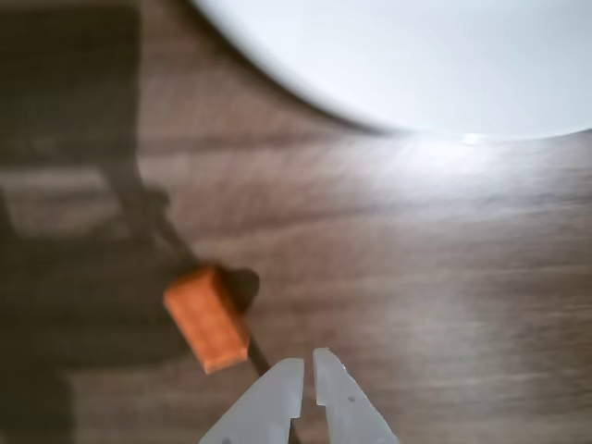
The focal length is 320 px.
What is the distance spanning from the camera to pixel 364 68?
3.70 inches

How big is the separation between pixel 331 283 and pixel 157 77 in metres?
0.101

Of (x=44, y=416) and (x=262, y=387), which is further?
(x=44, y=416)

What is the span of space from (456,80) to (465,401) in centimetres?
13.8

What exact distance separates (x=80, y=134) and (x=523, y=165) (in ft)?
0.540

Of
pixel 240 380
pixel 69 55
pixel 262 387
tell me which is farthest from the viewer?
pixel 240 380

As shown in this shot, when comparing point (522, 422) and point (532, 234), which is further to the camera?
point (522, 422)

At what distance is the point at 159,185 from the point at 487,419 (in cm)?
18.3

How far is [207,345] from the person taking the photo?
12.3 centimetres

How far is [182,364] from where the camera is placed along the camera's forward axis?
143 mm

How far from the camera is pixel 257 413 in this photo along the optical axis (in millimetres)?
78

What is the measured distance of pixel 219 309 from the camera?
0.120 metres

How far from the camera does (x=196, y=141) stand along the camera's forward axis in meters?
0.118

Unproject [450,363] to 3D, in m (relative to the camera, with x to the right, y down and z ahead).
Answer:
(0.080, 0.054, 0.144)

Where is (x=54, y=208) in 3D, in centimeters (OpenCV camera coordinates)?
(-8.3, -1.3, 12.5)

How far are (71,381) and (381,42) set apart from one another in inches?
7.08

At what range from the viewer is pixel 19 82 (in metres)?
0.113

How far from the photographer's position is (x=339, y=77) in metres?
0.092

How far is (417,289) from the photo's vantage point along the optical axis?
134 millimetres

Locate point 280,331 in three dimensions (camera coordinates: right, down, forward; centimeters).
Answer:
(0.5, 3.9, 13.9)

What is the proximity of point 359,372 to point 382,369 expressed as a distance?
0.41 inches

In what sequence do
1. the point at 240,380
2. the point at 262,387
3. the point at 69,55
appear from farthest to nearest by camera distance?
the point at 240,380
the point at 69,55
the point at 262,387

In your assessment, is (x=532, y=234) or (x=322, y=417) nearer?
(x=532, y=234)
